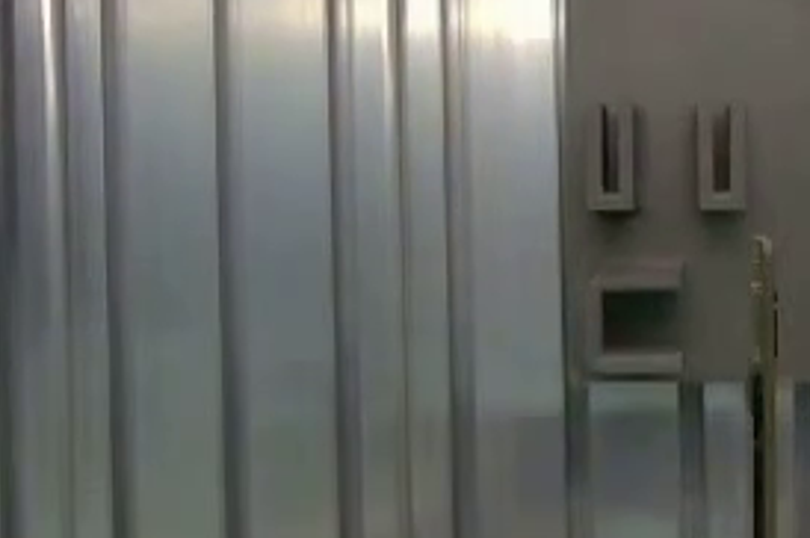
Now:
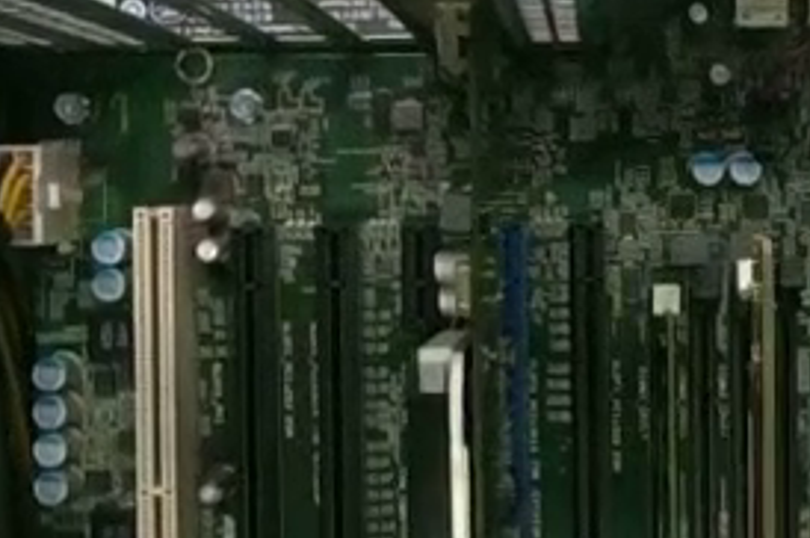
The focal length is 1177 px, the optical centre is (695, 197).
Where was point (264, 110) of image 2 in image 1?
out of view
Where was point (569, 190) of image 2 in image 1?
out of view
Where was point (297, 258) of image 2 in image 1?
out of view
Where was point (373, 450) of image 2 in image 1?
out of view
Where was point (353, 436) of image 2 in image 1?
out of view
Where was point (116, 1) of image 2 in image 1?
out of view
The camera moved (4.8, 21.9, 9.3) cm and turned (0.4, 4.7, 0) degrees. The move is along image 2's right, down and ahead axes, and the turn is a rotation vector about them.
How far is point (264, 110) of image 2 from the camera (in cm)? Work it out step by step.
Same point in image 1: out of view, so can't triangulate
Estimated depth ~ 29.0 cm
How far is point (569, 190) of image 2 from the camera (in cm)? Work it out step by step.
Same point in image 1: out of view, so can't triangulate
Estimated depth ~ 29.6 cm
